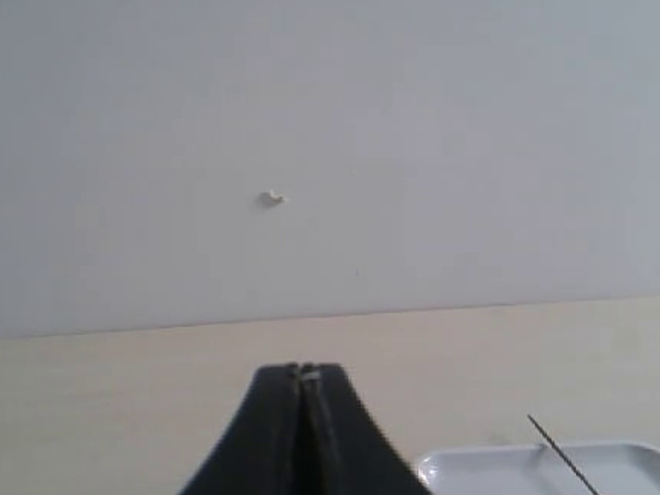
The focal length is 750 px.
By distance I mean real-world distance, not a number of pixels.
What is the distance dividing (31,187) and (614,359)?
522 mm

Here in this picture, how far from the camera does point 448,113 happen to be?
0.68 m

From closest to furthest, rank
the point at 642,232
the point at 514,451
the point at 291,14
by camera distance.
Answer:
the point at 514,451 < the point at 291,14 < the point at 642,232

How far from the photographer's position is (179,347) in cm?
66.1

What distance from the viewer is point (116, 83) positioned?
592 mm

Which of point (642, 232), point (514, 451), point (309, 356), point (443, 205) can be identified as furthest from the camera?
point (642, 232)

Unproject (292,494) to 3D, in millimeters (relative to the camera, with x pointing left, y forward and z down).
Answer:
(4, 88, 28)

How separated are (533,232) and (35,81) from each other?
1.579ft

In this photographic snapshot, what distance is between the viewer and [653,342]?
717 millimetres

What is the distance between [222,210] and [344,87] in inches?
5.94

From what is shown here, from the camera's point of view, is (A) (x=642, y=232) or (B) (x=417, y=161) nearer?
(B) (x=417, y=161)

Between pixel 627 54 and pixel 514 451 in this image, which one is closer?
pixel 514 451

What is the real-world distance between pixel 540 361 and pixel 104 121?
425mm

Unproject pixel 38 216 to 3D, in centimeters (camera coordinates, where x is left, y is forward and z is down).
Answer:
(24.3, 61.9, -2.6)

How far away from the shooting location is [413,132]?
678mm

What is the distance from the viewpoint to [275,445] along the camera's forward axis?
91 mm

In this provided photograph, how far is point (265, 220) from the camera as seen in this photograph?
0.67 m

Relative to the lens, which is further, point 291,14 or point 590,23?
point 590,23

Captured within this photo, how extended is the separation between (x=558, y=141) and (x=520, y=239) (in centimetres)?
10.2

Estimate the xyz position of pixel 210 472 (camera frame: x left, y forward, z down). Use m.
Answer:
(0.013, 0.085, 0.025)

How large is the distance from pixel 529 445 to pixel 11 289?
437mm

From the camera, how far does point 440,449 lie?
1.762 ft

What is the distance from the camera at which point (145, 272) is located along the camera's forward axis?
664 mm
